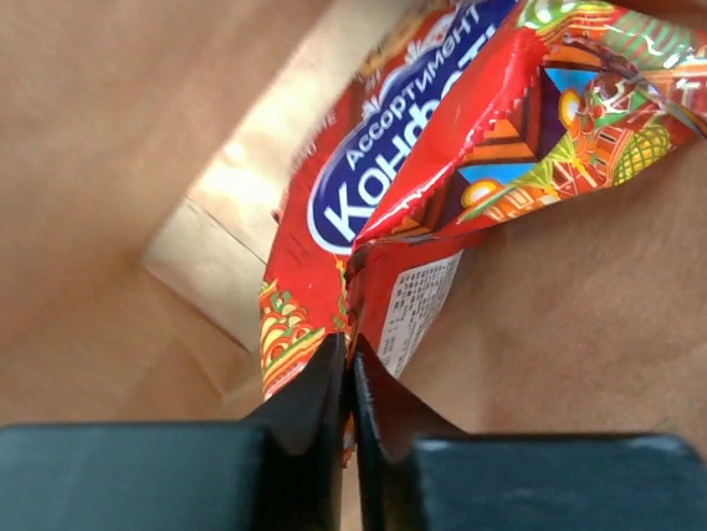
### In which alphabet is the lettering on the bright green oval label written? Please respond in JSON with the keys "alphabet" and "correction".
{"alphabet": "Cyrillic", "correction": "The oval label is dark blue, not bright green."}

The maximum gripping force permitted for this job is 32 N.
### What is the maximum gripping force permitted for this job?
32 N

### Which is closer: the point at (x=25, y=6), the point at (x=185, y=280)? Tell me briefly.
The point at (x=25, y=6) is nearer.

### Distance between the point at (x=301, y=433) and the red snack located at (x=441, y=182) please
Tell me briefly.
I get 9.7 centimetres.

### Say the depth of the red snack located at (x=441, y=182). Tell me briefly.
14.9 centimetres from the camera.

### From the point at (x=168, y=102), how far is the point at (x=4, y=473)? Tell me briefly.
Around 24.2 centimetres.

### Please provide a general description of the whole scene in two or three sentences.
A shiny, predominantly red wrapper with a dark blue oval label, white Cyrillic lettering and colourful printed artwork lies against creased brown paper. The dark jaws of a gripper enter from the bottom of the view and meet at the lower part of the wrapper.

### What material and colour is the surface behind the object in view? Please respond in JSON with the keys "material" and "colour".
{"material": "paper", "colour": "brown"}

